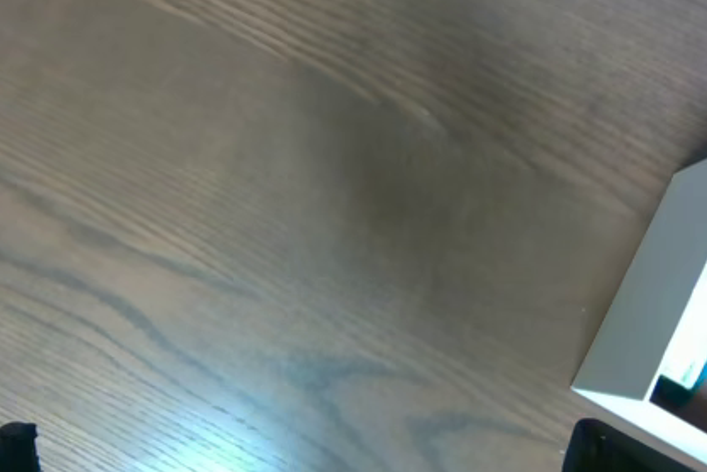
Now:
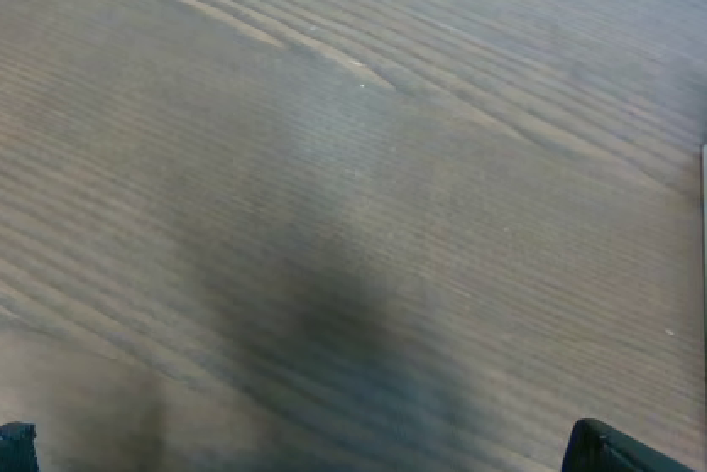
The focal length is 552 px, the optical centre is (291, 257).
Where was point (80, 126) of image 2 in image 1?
[255, 173]
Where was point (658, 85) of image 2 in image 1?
[664, 114]
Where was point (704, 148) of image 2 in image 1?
[675, 174]
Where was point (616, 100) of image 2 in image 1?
[619, 132]
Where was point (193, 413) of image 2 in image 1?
[312, 336]
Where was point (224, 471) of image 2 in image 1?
[324, 362]
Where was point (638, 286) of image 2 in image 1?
[574, 281]
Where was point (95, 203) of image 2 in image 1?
[265, 224]
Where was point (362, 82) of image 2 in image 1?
[426, 129]
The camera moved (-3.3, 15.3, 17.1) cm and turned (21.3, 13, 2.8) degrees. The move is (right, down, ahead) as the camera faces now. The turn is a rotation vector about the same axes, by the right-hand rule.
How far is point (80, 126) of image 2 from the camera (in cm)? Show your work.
In image 1: (255, 173)
Lens distortion: small
Without the rotation = (255, 173) rotated by (-21.3, -13, -2.8) degrees = (123, 388)
Shift in y = 388 - 126 = 262 px
Pixels from centre = 388 - 257 = 131 px
Depth = (focal length * move down - pixels from centre * move ahead) / shift = (552 * 15.3 - 131 * 17.1) / 262 = (8445.6 - 2240.1) / 262 = 6205.5 / 262 = 23.7 cm
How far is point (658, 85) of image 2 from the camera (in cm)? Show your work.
In image 1: (664, 114)
Lens distortion: small
Without the rotation = (664, 114) rotated by (-21.3, -13, -2.8) degrees = (494, 315)
Shift in y = 315 - 85 = 230 px
Pixels from centre = 315 - 257 = 58 px
Depth = (focal length * move down - pixels from centre * move ahead) / shift = (552 * 15.3 - 58 * 17.1) / 230 = (8445.6 - 991.8) / 230 = 7453.8 / 230 = 32.4 cm
